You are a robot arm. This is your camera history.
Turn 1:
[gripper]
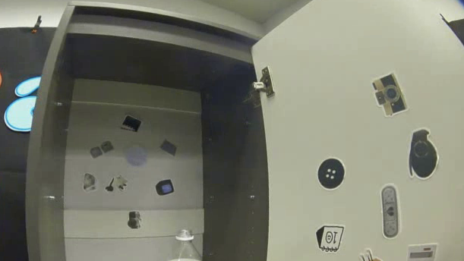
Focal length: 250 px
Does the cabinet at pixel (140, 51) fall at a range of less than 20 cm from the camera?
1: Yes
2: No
2
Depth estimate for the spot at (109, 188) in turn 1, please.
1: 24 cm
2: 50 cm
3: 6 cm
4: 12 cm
2
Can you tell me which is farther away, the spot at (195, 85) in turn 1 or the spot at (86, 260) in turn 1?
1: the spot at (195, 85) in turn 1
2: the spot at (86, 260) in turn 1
1
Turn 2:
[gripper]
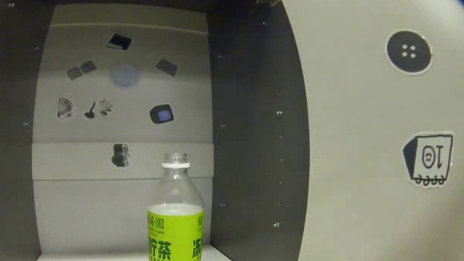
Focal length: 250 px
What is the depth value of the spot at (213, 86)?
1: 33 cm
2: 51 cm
2
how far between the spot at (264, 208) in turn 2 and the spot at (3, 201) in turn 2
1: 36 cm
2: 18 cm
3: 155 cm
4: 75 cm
1
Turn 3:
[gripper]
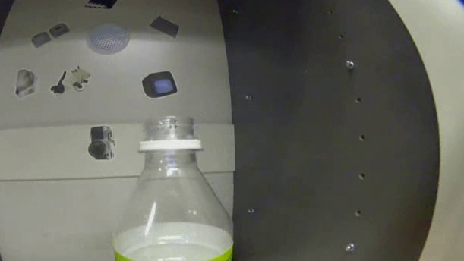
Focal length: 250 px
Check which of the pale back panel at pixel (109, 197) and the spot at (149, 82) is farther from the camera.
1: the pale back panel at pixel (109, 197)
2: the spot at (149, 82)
2
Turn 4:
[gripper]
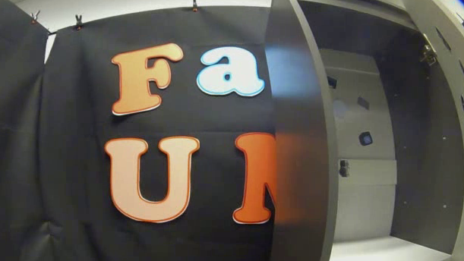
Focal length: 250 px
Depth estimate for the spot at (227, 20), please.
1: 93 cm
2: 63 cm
1
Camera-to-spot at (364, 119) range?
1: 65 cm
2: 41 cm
1
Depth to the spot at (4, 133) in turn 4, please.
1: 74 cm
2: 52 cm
2
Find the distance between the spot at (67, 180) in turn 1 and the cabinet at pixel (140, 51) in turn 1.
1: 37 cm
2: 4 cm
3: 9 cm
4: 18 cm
1
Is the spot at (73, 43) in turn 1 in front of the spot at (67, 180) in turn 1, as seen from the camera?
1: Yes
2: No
1
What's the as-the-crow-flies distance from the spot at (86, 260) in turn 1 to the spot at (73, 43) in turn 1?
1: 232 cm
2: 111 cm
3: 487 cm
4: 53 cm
4
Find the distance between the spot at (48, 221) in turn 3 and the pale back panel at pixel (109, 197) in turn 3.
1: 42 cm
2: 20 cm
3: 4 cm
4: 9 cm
4
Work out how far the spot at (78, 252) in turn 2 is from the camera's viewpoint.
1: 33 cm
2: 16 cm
1
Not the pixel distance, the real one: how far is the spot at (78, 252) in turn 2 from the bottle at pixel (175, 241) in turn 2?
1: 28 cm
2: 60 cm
1
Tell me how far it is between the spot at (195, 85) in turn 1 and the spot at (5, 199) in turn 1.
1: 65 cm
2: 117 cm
1
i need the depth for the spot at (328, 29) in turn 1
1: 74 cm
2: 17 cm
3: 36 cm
3
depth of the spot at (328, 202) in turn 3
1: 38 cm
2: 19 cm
2
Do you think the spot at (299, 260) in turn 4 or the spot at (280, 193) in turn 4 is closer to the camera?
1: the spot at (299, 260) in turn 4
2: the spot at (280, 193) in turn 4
1
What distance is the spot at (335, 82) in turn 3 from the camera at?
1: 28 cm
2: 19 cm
2
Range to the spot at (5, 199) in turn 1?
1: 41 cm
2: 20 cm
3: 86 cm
1
